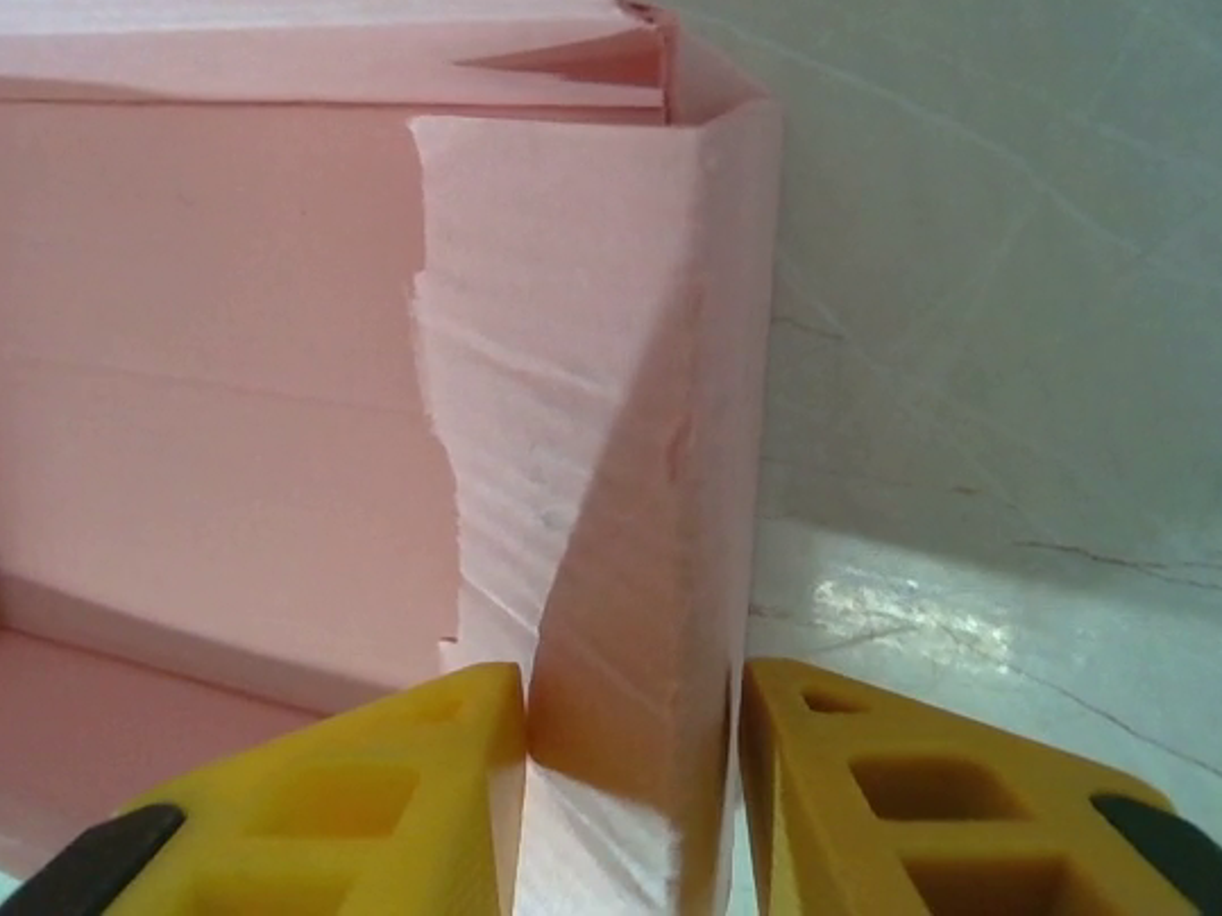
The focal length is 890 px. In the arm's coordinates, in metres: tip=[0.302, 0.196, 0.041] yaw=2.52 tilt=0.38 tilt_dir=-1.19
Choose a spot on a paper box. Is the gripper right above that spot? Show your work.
Paper box: at (336, 236)
Going straight down, the gripper lands at: (629, 710)
Error right in the picture ≈ -0.048 m
Error up in the picture ≈ 0.046 m
Picture right, in the arm's axes = (cos(yaw), sin(yaw)) = (cos(2.52), sin(2.52)) = (-0.813, 0.582)
Picture up, in the arm's axes = (-sin(yaw), cos(yaw)) = (-0.582, -0.813)
Move = error right × picture right + error up × picture up = -0.048 × (-0.813, 0.582) + 0.046 × (-0.582, -0.813) = (0.012, -0.065) m
New position = tip + move = (0.302, 0.196) + (0.012, -0.065) = (0.314, 0.131) m
Distance to move = √(0.012² + (-0.065)²) = 0.066 m
Lined up (within 0.02 m)? 0.066 ≥ 0.02, so no
